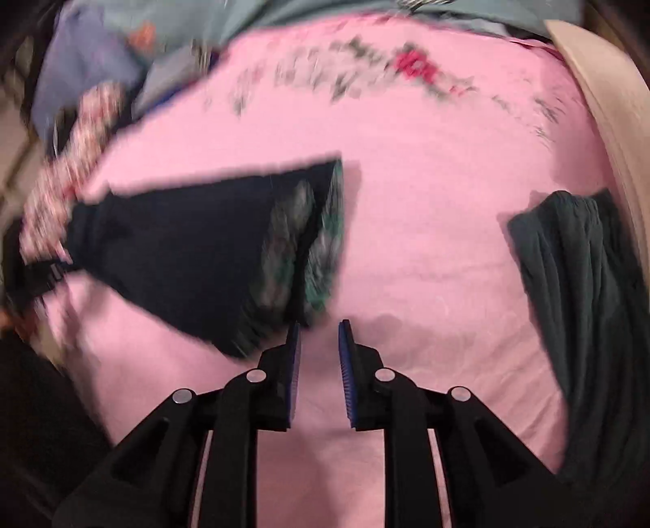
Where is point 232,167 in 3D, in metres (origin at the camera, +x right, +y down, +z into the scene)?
(-0.093, -0.102, 0.236)

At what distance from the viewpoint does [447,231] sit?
0.523ft

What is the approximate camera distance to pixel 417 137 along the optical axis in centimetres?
19.2

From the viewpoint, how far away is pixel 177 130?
1.116 feet

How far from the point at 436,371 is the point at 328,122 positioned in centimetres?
23.6

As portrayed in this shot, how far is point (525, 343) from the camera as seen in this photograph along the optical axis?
118 mm

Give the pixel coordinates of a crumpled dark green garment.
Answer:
[577,304]

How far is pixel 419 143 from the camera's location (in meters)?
0.190

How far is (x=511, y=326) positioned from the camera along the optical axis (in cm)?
12.5

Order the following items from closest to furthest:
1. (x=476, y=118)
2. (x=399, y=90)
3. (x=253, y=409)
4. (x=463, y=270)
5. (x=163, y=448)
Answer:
1. (x=163, y=448)
2. (x=253, y=409)
3. (x=463, y=270)
4. (x=476, y=118)
5. (x=399, y=90)

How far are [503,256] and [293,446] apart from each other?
0.188 meters

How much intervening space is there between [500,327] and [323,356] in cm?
11.5

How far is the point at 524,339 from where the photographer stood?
119 millimetres

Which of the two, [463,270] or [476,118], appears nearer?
[463,270]

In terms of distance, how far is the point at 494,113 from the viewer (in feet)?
0.636

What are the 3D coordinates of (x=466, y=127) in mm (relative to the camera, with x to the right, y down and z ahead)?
(143, -136, 190)

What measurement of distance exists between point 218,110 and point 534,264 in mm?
432

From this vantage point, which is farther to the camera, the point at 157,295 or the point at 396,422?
the point at 157,295
